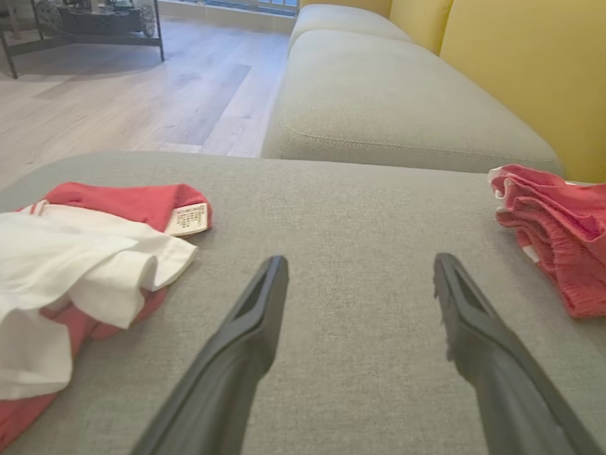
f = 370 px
In this photo, of the spot at pixel (504, 306) and the spot at pixel (498, 54), the more distant one is the spot at pixel (498, 54).
When the spot at pixel (466, 93) and the spot at pixel (560, 83) are compared by distance to the camera, the closer is the spot at pixel (560, 83).
Taking depth into account, the spot at pixel (461, 311) and the spot at pixel (466, 93) are 914 millimetres apart.
The spot at pixel (461, 311) appears at a camera distance of 79 millimetres.
The distance between the lens and the spot at pixel (67, 31) is 2423 millimetres.
The spot at pixel (171, 215) lies at roughly 300 millimetres from the camera.
In the real scene, the spot at pixel (498, 54) and the spot at pixel (67, 31) are separated by 2526 millimetres, point to point.
